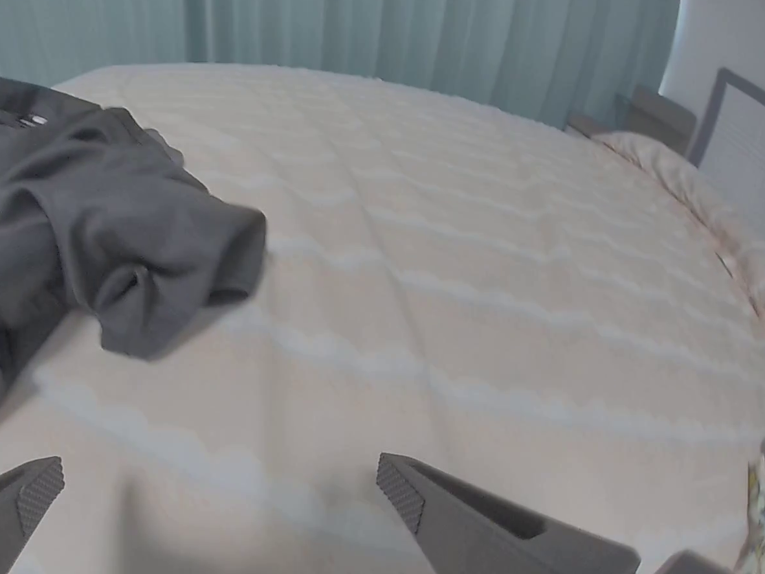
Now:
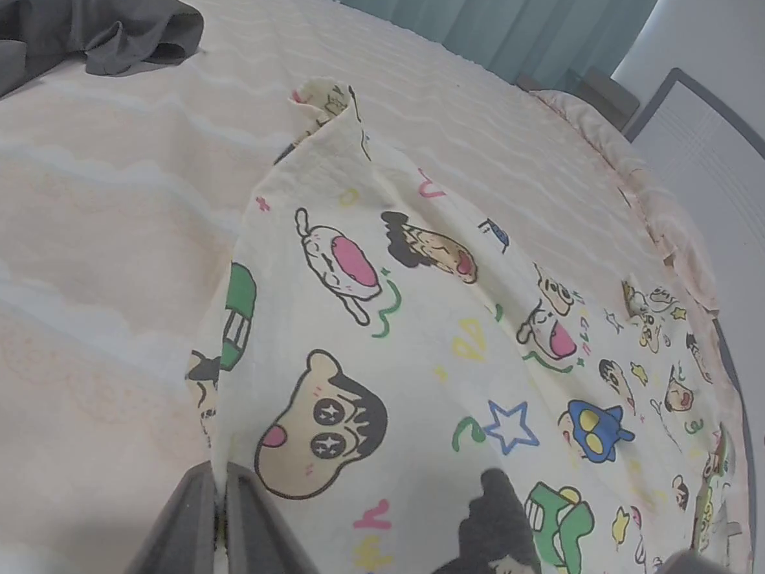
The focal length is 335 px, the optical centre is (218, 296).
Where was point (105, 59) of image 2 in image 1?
[127, 329]
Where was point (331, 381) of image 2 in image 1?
out of view
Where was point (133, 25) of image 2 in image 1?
[163, 266]
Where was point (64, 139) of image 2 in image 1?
[90, 571]
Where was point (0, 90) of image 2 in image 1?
out of view
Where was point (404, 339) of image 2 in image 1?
out of view
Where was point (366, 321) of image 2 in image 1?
out of view
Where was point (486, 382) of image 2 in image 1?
out of view
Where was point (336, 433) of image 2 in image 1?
out of view
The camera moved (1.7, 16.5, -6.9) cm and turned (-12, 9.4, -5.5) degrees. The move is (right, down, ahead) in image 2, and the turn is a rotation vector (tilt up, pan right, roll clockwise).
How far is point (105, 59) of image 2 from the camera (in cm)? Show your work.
In image 1: (127, 329)
Lens distortion: too large to triangulate
Depth: about 22.1 cm
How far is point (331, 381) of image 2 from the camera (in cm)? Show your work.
In image 1: out of view, so can't triangulate
Depth: about 10.7 cm
